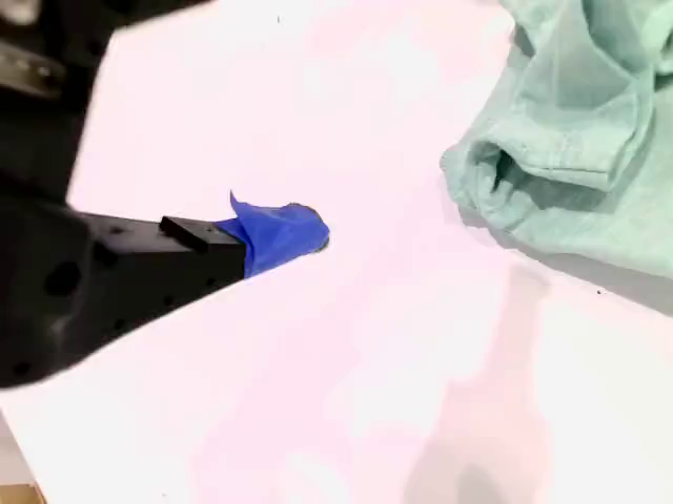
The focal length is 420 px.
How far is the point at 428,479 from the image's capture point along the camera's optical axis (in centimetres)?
15.8

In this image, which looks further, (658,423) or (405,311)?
(405,311)

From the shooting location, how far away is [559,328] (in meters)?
0.137

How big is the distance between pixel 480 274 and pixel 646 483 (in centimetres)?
7.8

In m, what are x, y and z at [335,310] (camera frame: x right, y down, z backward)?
(-0.002, 0.026, -0.206)

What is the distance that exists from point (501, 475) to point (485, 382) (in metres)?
0.031

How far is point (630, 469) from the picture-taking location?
11.9 cm

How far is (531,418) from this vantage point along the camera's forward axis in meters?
0.138

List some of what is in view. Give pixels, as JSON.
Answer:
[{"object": "tshirt", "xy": [573, 147]}]

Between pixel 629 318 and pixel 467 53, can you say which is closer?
pixel 629 318

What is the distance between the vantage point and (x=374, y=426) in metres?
0.178

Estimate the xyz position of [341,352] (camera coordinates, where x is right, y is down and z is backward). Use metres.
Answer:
(0.000, 0.046, -0.199)

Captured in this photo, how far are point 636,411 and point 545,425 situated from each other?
0.088 ft

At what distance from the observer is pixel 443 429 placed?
0.518ft

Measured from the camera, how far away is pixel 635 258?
0.119 metres

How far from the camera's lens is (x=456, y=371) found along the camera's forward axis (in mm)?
158

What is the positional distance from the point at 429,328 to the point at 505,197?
2.33 inches
